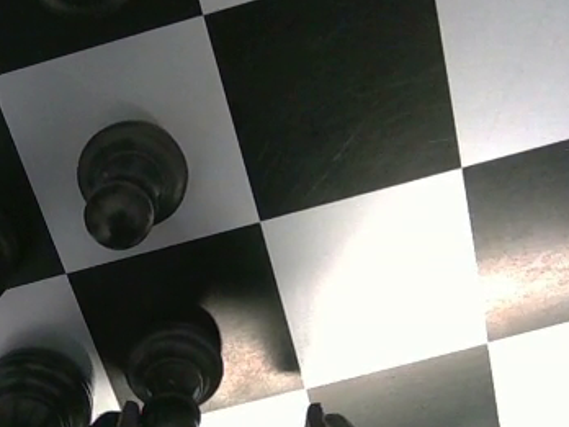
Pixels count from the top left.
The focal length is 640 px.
Q: How far into the scene is the standing black pawn at pixel (172, 375), counting from the camera?
A: ~9.7 centimetres
Q: Measure how far the standing black pawn at pixel (172, 375) and the spot at pixel (290, 331) are from each other.
A: ~2.1 centimetres
Q: Tell me if the spot at pixel (564, 352) is nearer to the camera than 5 centimetres.
A: No
Q: depth from camera for the spot at pixel (290, 331)
A: ~10.6 centimetres
Q: I'd like the distance from the camera to the spot at pixel (479, 172).
A: ~10.0 centimetres
Q: Camera-to-spot at pixel (7, 128) range?
A: ~9.0 centimetres
